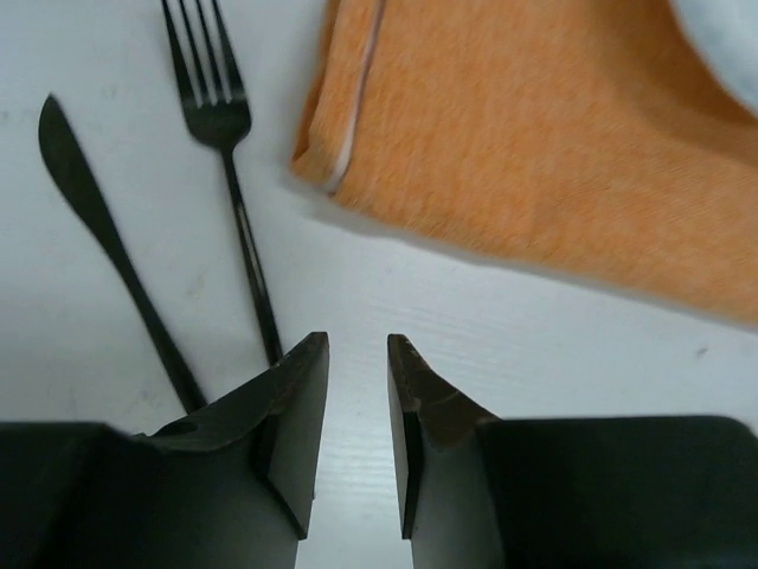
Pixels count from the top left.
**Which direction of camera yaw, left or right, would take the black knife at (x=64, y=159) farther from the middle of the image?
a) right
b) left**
a) right

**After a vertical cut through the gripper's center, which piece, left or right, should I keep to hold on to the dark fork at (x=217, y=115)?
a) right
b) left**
b) left

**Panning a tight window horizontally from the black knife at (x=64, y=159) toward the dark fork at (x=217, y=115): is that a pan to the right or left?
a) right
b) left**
a) right

